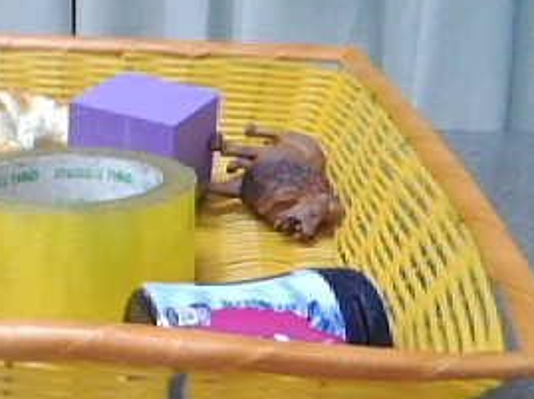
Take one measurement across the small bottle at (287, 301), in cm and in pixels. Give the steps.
Actual size ~ 8.0 cm
Edges: (137, 289), (384, 309)
Size in the image = sqrt((384 - 137)**2 + (309 - 289)**2) = 248 px
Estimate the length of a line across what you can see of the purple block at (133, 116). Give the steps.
Actual size ~ 7.5 cm
Edges: (73, 102), (211, 136)
Size in the image = sqrt((211 - 73)**2 + (136 - 102)**2) = 142 px
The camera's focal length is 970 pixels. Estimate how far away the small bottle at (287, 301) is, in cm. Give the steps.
Depth = focal length * actual size / size in the image = 970 * 8.0 / 248 = 31.3 cm
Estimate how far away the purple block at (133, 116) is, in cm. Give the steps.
Depth = focal length * actual size / size in the image = 970 * 7.5 / 142 = 51.2 cm
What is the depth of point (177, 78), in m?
0.608
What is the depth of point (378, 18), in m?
0.752
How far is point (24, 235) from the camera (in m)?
0.371
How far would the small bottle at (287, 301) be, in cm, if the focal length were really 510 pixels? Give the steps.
Depth = focal length * actual size / size in the image = 510 * 8.0 / 248 = 16.5 cm
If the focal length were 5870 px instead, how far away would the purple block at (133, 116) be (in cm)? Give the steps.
Depth = focal length * actual size / size in the image = 5870 * 7.5 / 142 = 310.0 cm
